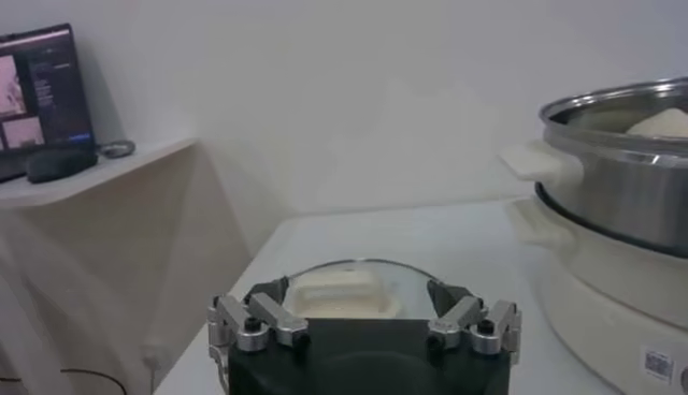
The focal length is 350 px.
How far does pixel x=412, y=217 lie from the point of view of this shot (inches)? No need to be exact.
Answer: It's roughly 27 inches from the lens.
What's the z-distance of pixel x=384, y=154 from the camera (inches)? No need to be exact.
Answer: 28 inches or so.
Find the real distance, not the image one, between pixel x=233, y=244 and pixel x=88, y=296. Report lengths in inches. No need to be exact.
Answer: Approximately 21 inches.
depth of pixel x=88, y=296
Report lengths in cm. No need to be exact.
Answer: Depth: 103 centimeters.
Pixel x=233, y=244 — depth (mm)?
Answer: 863 millimeters.
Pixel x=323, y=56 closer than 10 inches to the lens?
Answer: No
